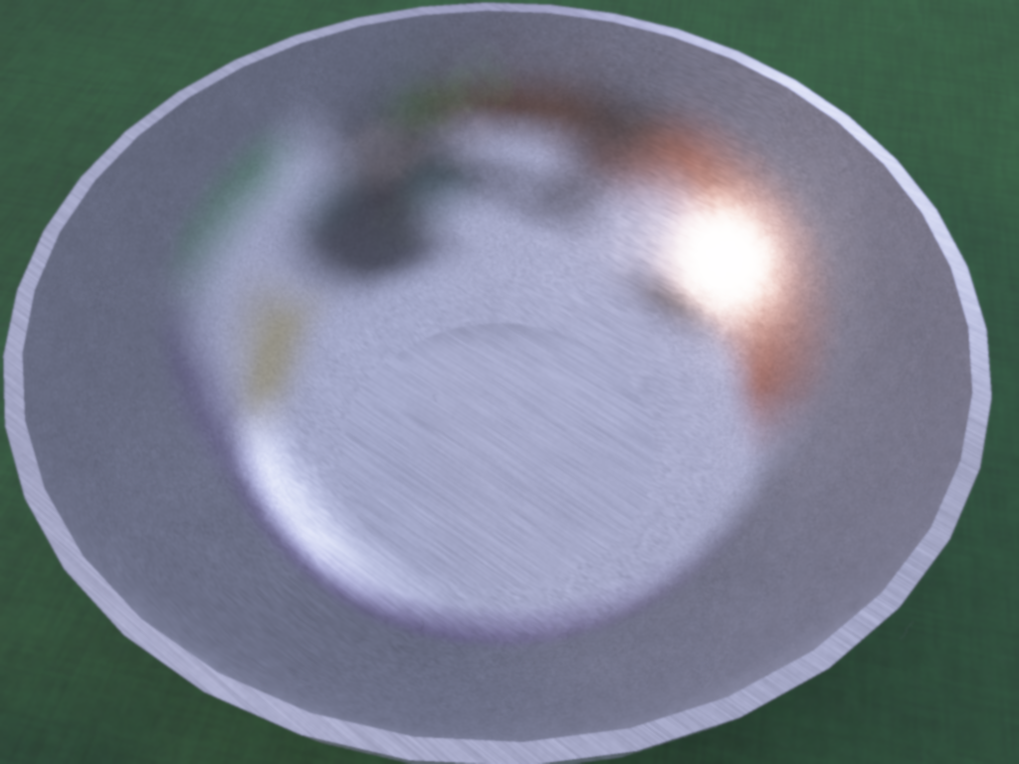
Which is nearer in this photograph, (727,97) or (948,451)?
(948,451)

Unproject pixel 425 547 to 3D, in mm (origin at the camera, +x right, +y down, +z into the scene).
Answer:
(-17, 34, 210)

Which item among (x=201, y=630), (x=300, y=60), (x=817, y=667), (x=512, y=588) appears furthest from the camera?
(x=300, y=60)

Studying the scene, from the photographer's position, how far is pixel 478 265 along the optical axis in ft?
0.826

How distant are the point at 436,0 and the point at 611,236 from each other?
0.435ft

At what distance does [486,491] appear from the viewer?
218 millimetres

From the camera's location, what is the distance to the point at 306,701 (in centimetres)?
15.6

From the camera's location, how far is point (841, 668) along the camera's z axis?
200mm

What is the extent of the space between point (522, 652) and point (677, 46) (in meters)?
0.135

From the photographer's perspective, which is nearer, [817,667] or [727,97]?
[817,667]

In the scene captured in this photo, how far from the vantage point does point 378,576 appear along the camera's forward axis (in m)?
0.205

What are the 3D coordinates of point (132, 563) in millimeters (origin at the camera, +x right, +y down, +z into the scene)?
(-62, 30, 168)

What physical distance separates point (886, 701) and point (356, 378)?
130 mm

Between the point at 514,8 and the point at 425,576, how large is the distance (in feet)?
0.422

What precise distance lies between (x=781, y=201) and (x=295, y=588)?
5.21 inches

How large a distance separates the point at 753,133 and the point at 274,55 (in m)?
0.107

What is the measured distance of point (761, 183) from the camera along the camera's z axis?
0.750 ft

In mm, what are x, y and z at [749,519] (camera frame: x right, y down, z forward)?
(48, 28, 205)

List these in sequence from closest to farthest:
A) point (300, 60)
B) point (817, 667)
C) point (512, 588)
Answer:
1. point (817, 667)
2. point (512, 588)
3. point (300, 60)

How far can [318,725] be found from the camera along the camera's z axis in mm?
135

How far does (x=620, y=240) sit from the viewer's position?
24.8cm

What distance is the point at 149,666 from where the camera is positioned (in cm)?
19.9
